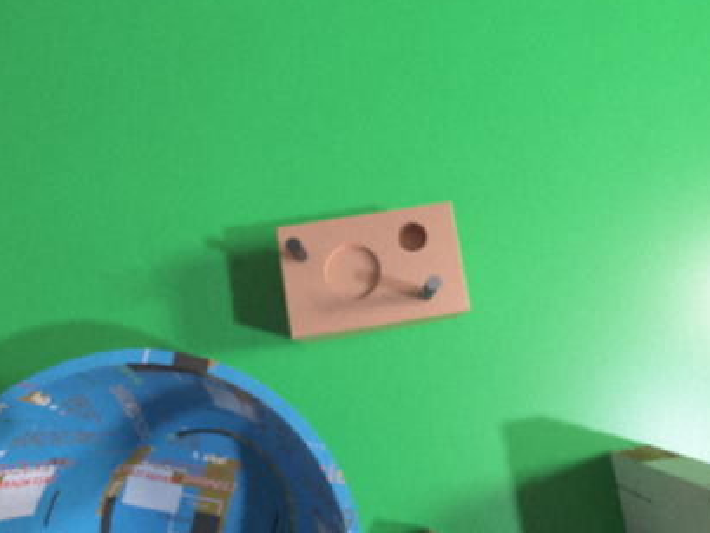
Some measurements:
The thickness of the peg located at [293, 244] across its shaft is 6 millimetres.
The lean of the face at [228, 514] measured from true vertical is 90 degrees.
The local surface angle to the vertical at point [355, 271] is 90 degrees.
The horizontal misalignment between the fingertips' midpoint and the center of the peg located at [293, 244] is 84 millimetres.
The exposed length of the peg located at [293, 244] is 24 millimetres.
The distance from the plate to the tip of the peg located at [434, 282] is 38 millimetres.
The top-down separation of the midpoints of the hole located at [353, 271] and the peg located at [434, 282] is 32 millimetres.
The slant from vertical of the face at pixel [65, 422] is 21 degrees.
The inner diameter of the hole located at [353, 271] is 24 millimetres.
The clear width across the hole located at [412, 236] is 13 millimetres.
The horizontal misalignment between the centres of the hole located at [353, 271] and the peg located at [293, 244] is 23 millimetres.
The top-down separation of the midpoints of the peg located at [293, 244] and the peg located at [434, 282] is 55 millimetres.
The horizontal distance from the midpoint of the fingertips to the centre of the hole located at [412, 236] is 92 millimetres.
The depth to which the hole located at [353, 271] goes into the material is 5 millimetres.
